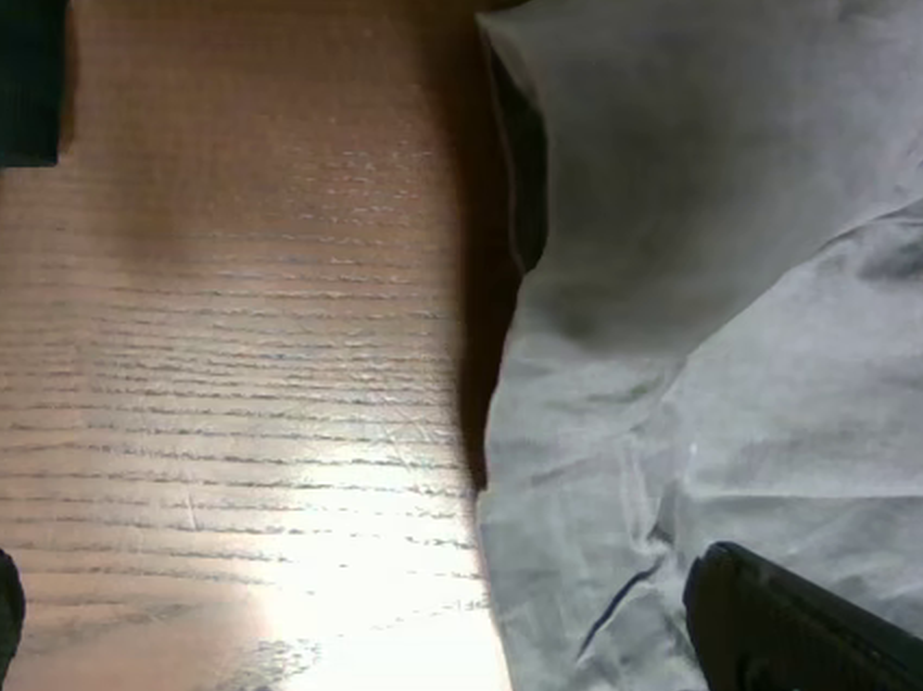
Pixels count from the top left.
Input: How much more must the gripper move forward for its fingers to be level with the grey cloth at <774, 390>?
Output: Approx. 99mm.
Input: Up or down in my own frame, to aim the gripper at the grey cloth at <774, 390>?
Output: The gripper should go down.
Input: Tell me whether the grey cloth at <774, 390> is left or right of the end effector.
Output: I'd say right.
